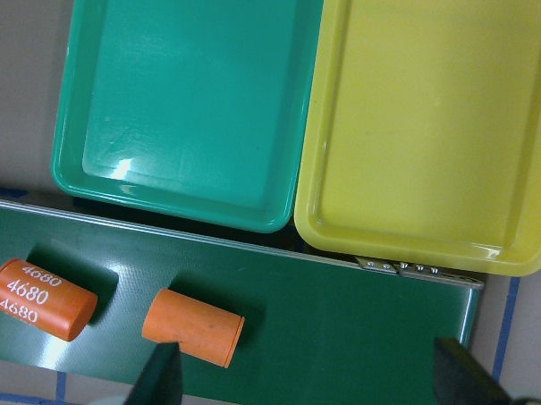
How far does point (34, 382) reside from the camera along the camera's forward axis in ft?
1.55

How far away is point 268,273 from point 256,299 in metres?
0.03

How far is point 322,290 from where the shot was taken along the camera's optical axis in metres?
0.38

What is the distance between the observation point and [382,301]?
0.38 m

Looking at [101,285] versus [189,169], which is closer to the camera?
[101,285]

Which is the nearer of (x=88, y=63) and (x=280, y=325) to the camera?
(x=280, y=325)

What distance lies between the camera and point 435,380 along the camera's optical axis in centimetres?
14.4

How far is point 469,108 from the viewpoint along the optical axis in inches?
16.83

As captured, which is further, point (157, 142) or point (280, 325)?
point (157, 142)

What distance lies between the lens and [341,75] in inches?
16.80

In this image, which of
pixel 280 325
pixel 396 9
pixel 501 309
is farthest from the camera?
pixel 501 309

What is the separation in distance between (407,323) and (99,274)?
0.29 meters

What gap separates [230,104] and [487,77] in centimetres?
26.7

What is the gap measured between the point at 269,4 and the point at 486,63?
0.23 m

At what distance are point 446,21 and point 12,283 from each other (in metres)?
0.48

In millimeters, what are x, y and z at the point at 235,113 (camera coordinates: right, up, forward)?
(-37, 94, 436)

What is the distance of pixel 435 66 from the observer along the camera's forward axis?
0.42 meters

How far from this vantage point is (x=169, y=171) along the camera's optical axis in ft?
1.46

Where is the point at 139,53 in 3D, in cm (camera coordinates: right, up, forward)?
(-13.7, 15.5, 43.2)

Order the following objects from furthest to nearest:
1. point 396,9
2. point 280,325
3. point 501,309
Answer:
1. point 501,309
2. point 396,9
3. point 280,325

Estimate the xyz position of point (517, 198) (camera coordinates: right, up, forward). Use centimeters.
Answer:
(25.9, 0.5, 43.4)

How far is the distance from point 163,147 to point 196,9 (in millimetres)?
146

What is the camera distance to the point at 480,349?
453mm
